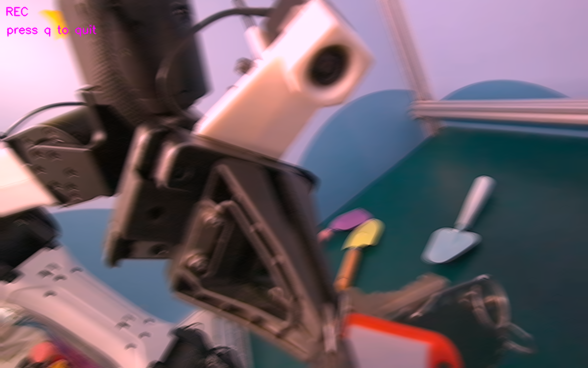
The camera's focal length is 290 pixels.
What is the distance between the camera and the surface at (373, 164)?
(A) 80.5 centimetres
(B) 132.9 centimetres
A
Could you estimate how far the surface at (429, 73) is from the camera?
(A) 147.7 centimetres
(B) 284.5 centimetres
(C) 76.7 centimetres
C
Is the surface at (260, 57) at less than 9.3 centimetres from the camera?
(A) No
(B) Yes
A
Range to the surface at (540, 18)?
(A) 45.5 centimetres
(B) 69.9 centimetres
A
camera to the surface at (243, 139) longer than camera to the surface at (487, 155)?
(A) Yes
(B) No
B
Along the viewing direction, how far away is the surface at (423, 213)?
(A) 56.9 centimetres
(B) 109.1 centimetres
A
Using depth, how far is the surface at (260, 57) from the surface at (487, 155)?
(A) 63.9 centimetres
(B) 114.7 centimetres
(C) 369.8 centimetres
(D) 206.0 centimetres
A
